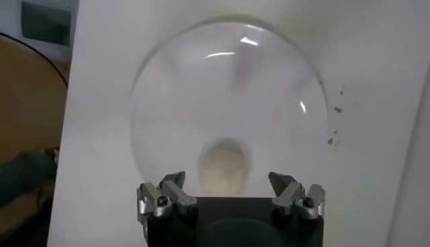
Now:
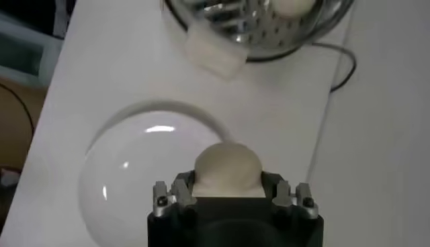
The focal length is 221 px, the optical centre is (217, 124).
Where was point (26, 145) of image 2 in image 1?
hidden
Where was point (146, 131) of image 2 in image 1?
[203, 57]
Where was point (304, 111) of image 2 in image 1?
[412, 11]
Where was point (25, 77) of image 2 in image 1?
[59, 49]
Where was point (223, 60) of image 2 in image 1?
out of view
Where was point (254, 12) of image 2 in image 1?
out of view
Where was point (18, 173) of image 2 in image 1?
hidden
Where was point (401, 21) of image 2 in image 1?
out of view
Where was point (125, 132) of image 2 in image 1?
[177, 58]
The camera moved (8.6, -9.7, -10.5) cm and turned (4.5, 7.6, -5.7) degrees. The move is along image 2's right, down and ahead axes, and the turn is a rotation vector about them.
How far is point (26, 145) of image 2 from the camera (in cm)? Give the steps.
Same point in image 1: hidden, so can't triangulate
Depth ≈ 105.8 cm
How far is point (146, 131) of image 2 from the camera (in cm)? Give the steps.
Same point in image 1: (203, 57)
Lens distortion: small
Without the rotation = (203, 57) rotated by (-4.5, -7.6, 5.7) degrees = (180, 72)
Disparity in y = 72 - 131 = -59 px
Pixels from centre = 72 - 124 = -52 px
Depth = (focal length × move down - pixels from centre × move ahead) / disparity = (221 × (-9.7) - (-52) × (-10.5)) / (-59) = (-2143.7 - 546) / (-59) = -2689.7 / (-59) = 45.6 cm
